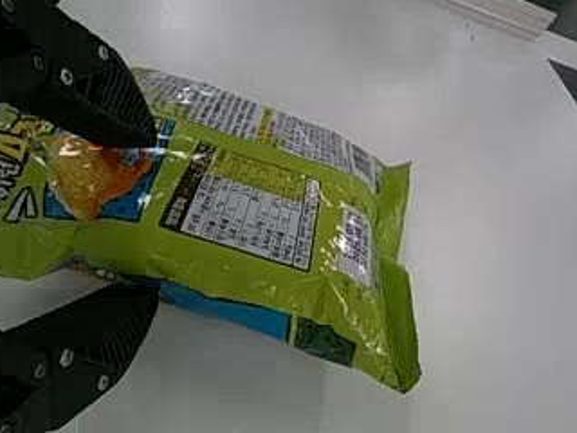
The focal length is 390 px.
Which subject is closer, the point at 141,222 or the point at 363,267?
the point at 141,222

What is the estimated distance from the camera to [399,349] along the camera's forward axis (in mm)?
176

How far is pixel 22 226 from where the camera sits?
16.4cm

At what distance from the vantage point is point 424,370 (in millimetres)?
224

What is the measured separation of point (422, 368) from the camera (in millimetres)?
224

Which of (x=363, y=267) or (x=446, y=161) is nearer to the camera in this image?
(x=363, y=267)

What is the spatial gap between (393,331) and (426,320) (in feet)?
0.248

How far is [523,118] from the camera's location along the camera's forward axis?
44.7 cm

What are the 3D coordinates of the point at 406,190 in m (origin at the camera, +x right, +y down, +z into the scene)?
(0.079, -0.018, 0.262)

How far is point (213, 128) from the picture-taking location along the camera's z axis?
20.8 centimetres

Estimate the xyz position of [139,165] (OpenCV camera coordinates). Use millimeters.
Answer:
(-67, -23, 176)

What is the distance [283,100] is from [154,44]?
0.385 feet

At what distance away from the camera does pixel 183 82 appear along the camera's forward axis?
9.28 inches

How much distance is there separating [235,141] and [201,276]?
0.078 m

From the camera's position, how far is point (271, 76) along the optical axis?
34.7cm

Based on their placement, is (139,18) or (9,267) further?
(139,18)

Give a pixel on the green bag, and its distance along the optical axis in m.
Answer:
(235,208), 0.176 m

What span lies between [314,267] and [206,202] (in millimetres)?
55
